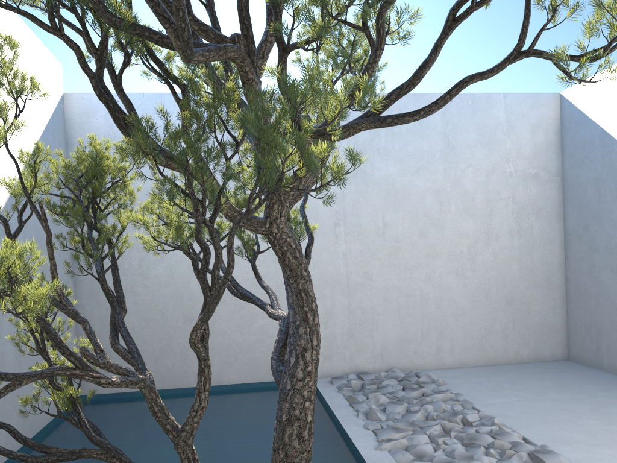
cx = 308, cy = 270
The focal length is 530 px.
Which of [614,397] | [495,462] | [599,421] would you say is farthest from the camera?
[614,397]

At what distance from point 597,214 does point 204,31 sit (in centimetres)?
445

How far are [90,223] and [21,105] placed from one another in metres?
1.96

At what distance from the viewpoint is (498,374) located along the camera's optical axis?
16.4 feet

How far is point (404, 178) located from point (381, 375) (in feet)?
6.34

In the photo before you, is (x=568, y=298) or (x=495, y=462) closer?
(x=495, y=462)

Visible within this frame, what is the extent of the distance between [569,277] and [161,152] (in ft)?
16.4

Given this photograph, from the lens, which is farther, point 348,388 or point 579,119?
point 579,119

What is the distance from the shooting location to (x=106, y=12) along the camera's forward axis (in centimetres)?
143

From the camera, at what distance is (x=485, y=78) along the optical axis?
1.46 meters

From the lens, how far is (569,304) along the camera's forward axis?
548 cm

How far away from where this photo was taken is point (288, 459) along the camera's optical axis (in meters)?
2.10

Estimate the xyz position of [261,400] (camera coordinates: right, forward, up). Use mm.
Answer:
(-412, 4644, -1130)

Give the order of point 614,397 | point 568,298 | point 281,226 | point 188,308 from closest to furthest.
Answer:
point 281,226 < point 614,397 < point 188,308 < point 568,298

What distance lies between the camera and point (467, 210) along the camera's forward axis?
5.36 metres

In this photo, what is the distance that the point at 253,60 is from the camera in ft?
5.57

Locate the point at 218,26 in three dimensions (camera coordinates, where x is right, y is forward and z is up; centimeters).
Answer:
(-35, 209, 95)

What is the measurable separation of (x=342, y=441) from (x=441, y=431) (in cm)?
65

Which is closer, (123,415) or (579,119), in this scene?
(123,415)

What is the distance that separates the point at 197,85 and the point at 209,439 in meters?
2.65

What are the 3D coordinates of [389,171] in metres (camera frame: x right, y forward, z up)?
(0.80, 5.25, 0.97)

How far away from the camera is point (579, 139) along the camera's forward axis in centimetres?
520

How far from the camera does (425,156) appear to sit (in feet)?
17.4
